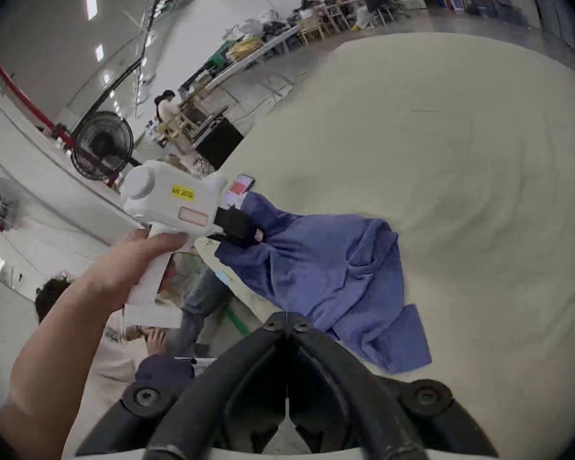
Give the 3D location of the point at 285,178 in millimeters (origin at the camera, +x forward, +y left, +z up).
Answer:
(485, 5, 127)

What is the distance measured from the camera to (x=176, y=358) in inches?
16.92

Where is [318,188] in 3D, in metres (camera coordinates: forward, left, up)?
(0.409, -0.065, 0.086)

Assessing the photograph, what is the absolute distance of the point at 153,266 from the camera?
0.200 meters

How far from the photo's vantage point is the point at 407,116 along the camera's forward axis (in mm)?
367

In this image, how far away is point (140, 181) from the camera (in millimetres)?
161

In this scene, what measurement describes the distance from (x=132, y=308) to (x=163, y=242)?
89 millimetres

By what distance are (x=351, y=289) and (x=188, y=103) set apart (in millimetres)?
3821

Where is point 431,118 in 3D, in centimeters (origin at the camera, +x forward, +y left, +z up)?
(32.6, -32.0, 24.3)

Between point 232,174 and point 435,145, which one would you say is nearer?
point 435,145

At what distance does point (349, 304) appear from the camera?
0.243 m

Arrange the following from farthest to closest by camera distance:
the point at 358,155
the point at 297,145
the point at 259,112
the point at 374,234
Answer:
the point at 259,112 > the point at 297,145 > the point at 358,155 > the point at 374,234

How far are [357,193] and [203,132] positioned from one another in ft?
5.438

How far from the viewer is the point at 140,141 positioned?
304.7 cm

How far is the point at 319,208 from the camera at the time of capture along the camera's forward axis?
0.384 m

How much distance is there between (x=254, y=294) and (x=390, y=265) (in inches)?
9.73

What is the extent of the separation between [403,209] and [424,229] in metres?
0.049

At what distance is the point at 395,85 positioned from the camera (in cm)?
44.0

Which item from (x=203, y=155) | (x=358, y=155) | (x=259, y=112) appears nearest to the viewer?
(x=358, y=155)

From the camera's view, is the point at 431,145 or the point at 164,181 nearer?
the point at 164,181

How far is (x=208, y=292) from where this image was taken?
2.844 ft

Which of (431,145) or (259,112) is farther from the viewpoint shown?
(259,112)

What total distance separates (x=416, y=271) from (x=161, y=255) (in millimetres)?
329
